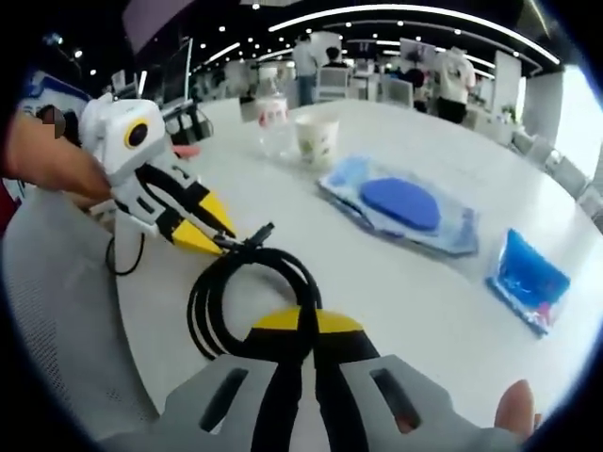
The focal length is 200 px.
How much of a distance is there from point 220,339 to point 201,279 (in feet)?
0.17

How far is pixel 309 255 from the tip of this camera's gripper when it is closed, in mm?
70

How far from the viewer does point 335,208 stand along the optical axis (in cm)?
24.4

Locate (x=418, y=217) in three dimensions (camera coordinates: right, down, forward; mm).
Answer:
(131, -6, 207)

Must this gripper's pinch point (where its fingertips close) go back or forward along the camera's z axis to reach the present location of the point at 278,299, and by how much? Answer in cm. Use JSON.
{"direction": "forward", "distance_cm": 3.2}

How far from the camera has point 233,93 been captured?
3966mm

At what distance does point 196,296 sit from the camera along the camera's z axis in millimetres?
139

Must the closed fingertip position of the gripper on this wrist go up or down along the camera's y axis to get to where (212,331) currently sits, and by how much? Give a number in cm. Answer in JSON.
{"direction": "down", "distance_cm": 3.6}

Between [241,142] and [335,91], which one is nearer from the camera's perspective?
[241,142]

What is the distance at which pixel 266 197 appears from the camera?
273mm

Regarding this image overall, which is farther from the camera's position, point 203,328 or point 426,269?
point 426,269

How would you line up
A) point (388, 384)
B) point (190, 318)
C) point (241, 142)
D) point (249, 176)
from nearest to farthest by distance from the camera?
point (388, 384), point (190, 318), point (249, 176), point (241, 142)

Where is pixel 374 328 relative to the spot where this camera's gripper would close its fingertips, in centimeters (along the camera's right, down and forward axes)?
(4.2, 2.8, 0.6)

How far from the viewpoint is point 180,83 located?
471mm

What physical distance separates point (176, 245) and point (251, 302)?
8.4 cm

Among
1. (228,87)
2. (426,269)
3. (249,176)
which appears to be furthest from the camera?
(228,87)

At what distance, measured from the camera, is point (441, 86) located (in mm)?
1529

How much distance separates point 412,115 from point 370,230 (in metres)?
0.79

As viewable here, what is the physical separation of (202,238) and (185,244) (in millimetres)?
17

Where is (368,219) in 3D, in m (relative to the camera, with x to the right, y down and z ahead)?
(0.071, -0.002, 0.217)

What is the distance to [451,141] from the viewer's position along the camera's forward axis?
0.45m

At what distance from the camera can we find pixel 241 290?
0.548 feet

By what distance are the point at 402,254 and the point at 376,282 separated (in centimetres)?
4.6

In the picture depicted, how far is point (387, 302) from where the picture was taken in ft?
0.49

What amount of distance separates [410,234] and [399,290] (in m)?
0.07

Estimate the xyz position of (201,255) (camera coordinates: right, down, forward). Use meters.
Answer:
(-0.117, 0.038, 0.199)
